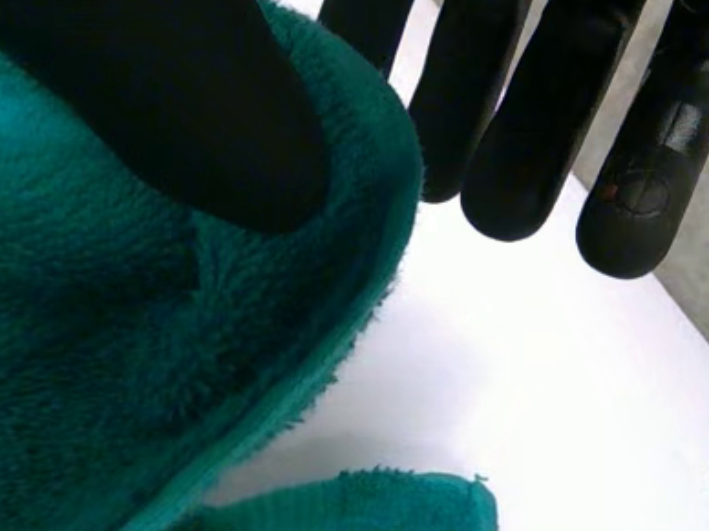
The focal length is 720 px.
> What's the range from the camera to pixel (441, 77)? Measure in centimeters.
15.0 centimeters.
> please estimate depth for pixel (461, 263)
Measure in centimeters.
39.0 centimeters.
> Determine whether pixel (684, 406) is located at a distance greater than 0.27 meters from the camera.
Yep.
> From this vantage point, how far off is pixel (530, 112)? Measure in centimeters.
13.7 centimeters.
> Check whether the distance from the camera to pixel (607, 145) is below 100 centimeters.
Yep.
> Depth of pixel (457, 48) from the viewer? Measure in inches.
5.8 inches.
